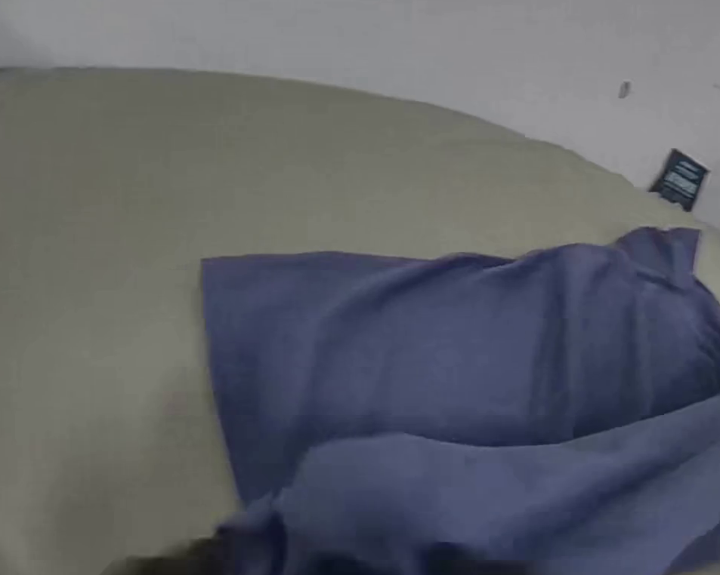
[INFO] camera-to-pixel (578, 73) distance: 0.76 m
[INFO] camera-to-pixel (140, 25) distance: 0.63 m
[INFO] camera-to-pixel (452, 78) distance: 0.77 m
